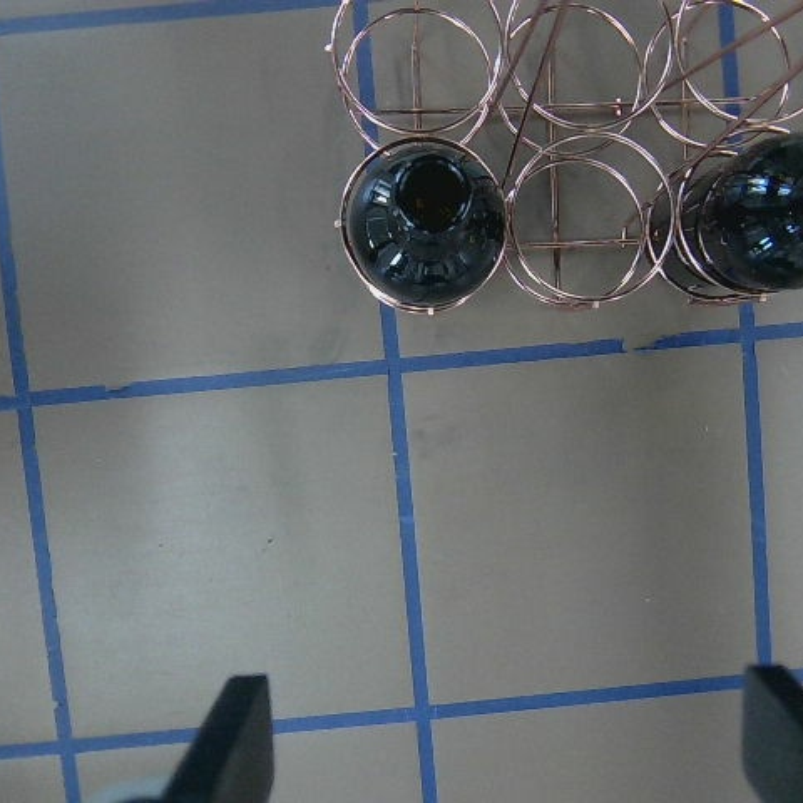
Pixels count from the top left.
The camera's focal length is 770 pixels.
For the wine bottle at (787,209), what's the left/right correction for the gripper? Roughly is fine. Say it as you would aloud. Right: fourteen centimetres
